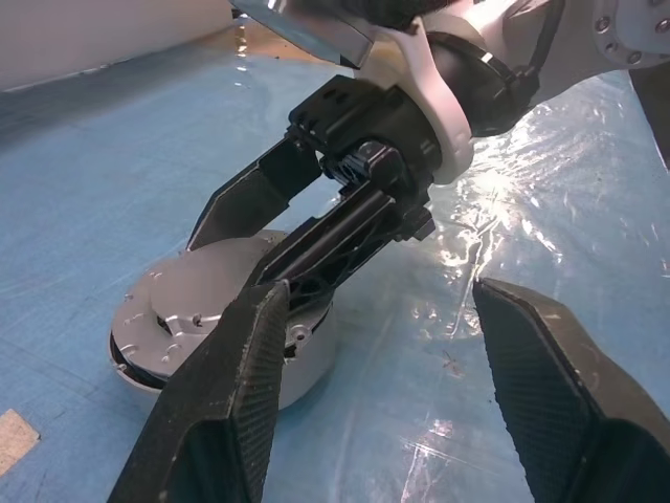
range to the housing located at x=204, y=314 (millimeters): 148
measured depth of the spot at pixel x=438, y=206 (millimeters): 298
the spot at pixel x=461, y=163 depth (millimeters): 152
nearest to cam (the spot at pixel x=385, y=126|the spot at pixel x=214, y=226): spot at pixel x=385, y=126
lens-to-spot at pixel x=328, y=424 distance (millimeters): 167
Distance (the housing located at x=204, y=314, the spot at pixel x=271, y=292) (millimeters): 66
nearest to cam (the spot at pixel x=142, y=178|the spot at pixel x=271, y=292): spot at pixel x=271, y=292
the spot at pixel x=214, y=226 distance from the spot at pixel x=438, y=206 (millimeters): 175
